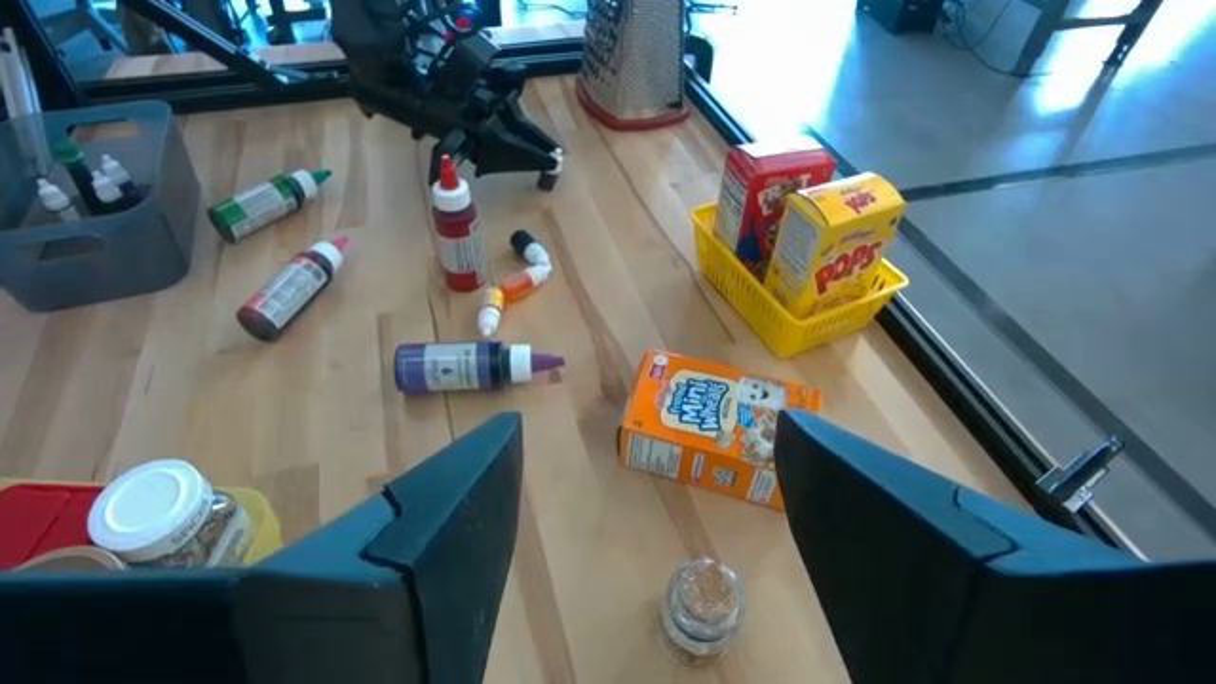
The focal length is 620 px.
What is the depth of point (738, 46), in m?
3.04
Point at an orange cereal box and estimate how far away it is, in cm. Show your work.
Position in the image: (698, 430)
Edges: (701, 485), (734, 368)
Size in pixels = √((734 − 701)² + (485 − 368)²) = 122 px
True size ≈ 8.1 cm
Distance from the camera = focal length × true size ÷ size in pixels = 620 × 8.1 ÷ 122 = 41.2 cm
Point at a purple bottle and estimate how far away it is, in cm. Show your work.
Position in the image: (441, 367)
Edges: (395, 369), (562, 363)
Size in pixels = √((562 − 395)² + (369 − 363)²) = 167 px
True size ≈ 11.8 cm
Distance from the camera = focal length × true size ÷ size in pixels = 620 × 11.8 ÷ 167 = 43.8 cm
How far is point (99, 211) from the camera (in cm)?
56.8
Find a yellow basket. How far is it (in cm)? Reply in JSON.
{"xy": [791, 333], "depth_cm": 46.0}
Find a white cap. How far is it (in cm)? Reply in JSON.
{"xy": [149, 510], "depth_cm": 27.1}
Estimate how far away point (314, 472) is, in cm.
40.9
